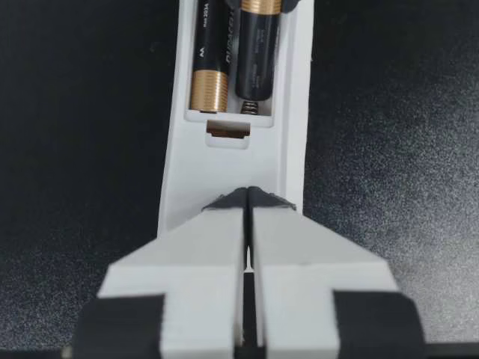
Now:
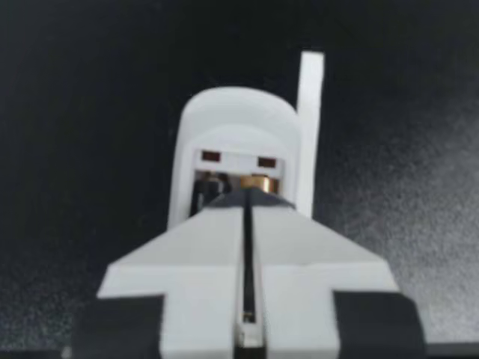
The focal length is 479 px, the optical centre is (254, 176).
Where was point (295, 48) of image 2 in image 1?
out of view
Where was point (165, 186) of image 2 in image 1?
[174, 15]
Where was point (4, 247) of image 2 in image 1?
[27, 71]
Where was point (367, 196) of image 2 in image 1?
[364, 20]
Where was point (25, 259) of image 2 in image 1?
[46, 82]
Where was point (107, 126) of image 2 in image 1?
out of view
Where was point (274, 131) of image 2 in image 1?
out of view
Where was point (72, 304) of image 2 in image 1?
[91, 122]
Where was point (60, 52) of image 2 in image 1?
out of view
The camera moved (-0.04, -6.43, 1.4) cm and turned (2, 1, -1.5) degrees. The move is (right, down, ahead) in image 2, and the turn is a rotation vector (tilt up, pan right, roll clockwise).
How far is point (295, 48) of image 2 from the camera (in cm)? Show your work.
Same point in image 1: out of view, so can't triangulate
Depth by eye ~ 19.1 cm
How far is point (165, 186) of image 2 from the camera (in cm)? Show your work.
Same point in image 1: (174, 15)
Lens distortion: small
Corrected for the turn = (174, 15) rotated by (-2, -1, 1.5) degrees = (170, 31)
Disparity in y = 31 - 186 = -155 px
Pixels from centre = 31 - 176 = -145 px
Depth = (focal length * move down - pixels from centre * move ahead) / disparity = (479 * (-6.43) - (-145) * 1.4) / (-155) = (-3079.97 - (-203)) / (-155) = -2876.97 / (-155) = 18.6 cm
